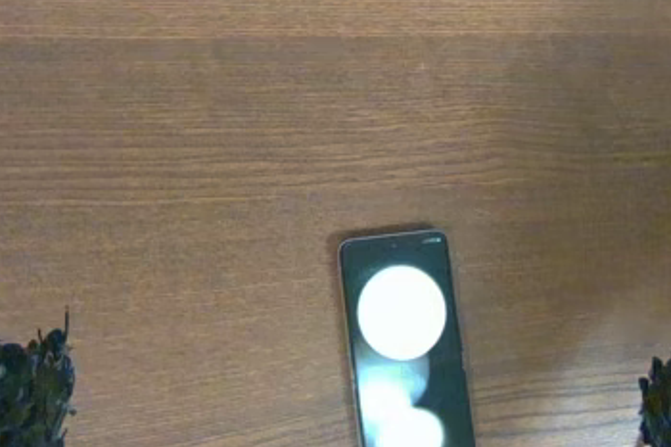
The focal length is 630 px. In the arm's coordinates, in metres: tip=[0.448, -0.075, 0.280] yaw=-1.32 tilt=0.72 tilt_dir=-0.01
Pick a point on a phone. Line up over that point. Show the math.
Phone: at (403, 336)
Spot straight below the gripper: (261, 334)
Offset right in the picture ≈ 0.085 m
Offset up in the picture ≈ -0.001 m
Picture right, in the arm's axes = (cos(yaw), sin(yaw)) = (cos(-1.32), sin(-1.32)) = (0.248, -0.969)
Picture up, in the arm's axes = (-sin(yaw), cos(yaw)) = (0.969, 0.248)
Move = offset right × picture right + offset up × picture up = 0.085 × (0.248, -0.969) + (-0.001) × (0.969, 0.248) = (0.020, -0.083) m
New position = tip + move = (0.448, -0.075) + (0.020, -0.083) = (0.468, -0.158) m
Length of the move = √(0.020² + (-0.083)²) = 0.085 m
Lined up before moving (within 0.02 m)? 0.085 ≥ 0.02, so no
